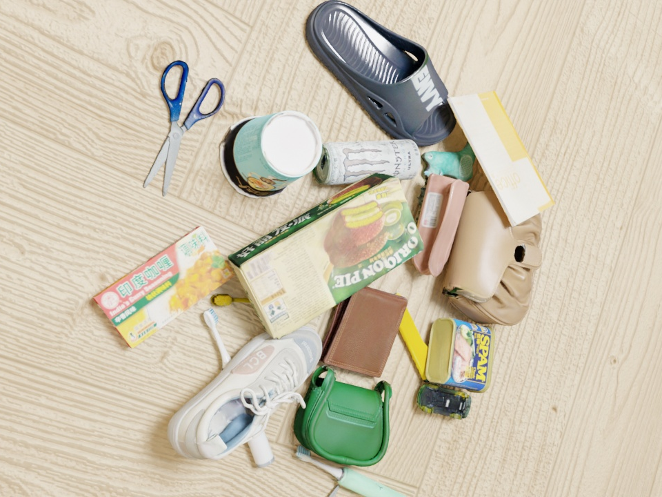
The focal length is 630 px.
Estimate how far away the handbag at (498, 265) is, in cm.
95.2
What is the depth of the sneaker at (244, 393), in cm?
77.9
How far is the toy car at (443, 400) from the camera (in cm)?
95.2
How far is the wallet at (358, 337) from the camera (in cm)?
89.0
